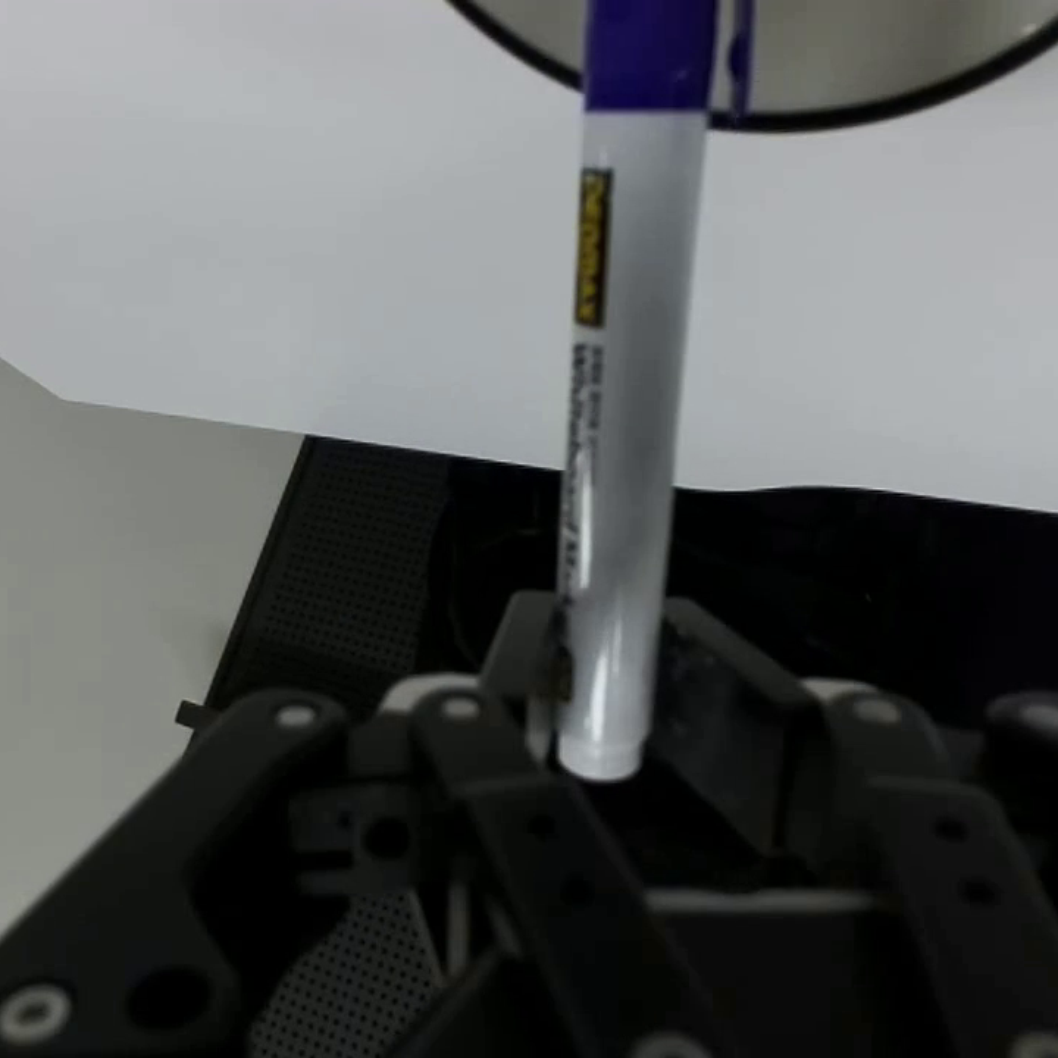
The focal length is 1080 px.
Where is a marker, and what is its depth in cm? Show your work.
Position in the image: (629, 396)
Edges: (570, 386), (680, 392)
Apparent size = sqrt((680 - 570)^2 + (392 - 386)^2) = 110 px
True size: about 1.5 cm
Depth = focal length * true size / apparent size = 1080 * 1.5 / 110 = 14.7 cm
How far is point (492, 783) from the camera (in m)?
0.11
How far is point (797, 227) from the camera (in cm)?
32.2
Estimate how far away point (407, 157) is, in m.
0.35
